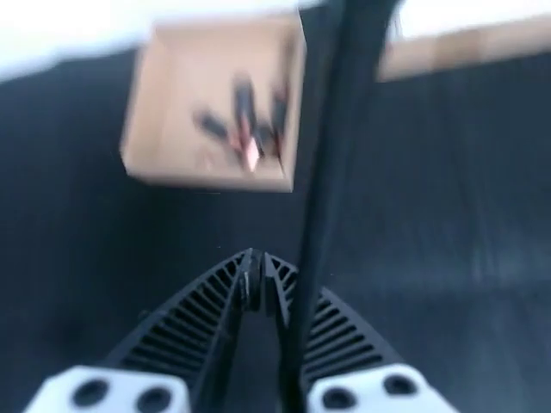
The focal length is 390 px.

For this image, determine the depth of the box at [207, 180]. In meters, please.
0.378 metres.
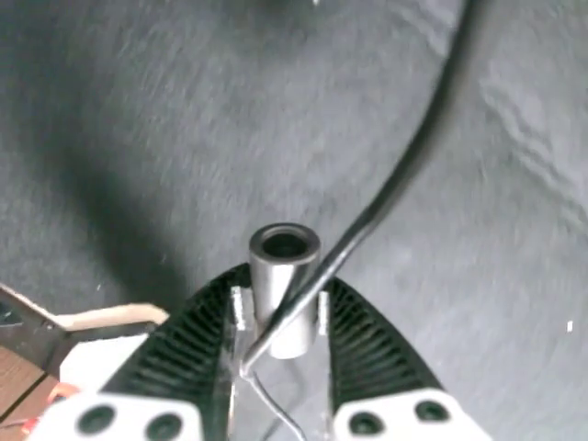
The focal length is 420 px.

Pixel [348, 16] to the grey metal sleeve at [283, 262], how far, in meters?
0.126 metres.
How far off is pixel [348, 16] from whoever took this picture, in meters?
0.182 metres.
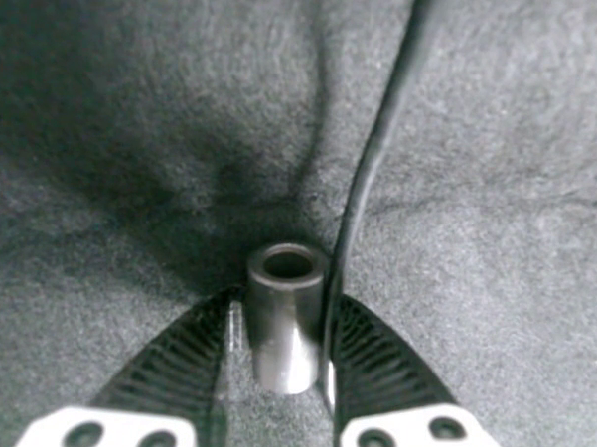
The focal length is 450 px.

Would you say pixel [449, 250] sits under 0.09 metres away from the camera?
No.
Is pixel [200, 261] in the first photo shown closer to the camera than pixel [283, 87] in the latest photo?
No.
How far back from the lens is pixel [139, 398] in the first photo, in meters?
0.072 metres.
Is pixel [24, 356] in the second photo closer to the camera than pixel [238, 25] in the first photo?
Yes.
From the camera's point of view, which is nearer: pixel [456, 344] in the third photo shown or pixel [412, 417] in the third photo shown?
Pixel [412, 417] in the third photo shown.
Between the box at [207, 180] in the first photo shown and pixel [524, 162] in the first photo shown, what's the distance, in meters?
0.276 metres.
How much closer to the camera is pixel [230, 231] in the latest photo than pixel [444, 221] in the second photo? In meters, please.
0.106 metres.
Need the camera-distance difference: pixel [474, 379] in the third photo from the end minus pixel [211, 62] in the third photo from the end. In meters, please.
-0.142 metres.
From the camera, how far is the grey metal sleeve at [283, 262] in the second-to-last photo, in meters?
0.109 metres.
